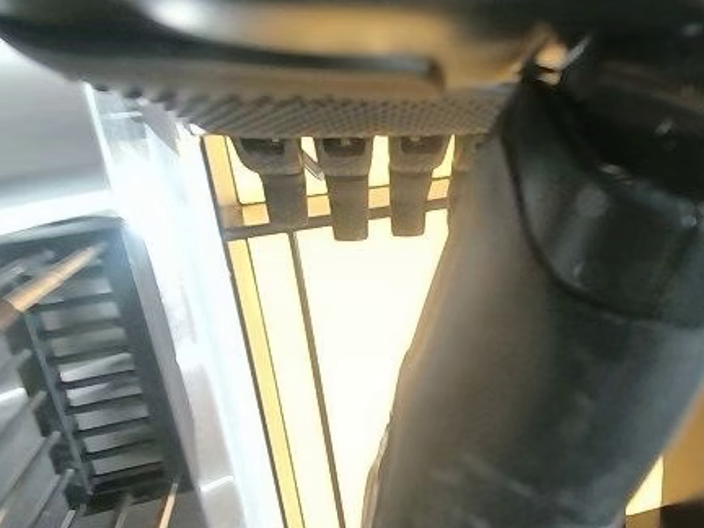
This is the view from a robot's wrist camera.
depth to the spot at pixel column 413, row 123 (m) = 0.086
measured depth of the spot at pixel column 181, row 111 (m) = 0.080
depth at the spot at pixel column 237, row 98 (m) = 0.072
